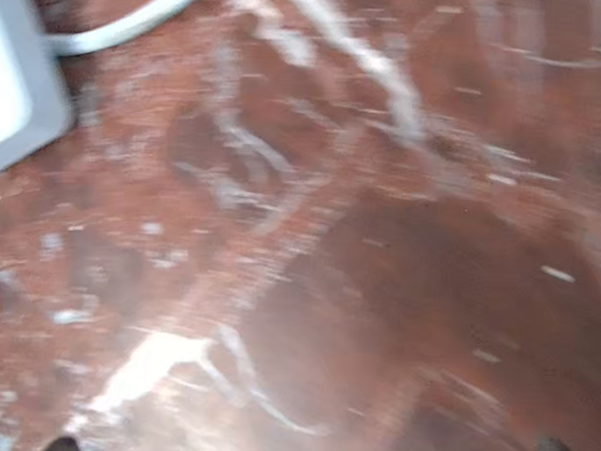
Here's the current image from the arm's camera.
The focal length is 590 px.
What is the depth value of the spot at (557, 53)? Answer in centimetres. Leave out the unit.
18.5
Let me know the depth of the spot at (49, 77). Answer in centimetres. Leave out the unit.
20.2
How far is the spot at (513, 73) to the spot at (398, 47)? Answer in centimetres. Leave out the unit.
3.8
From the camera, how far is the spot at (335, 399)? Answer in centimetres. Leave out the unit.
19.4
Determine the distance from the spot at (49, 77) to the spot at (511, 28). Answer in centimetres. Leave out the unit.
15.9
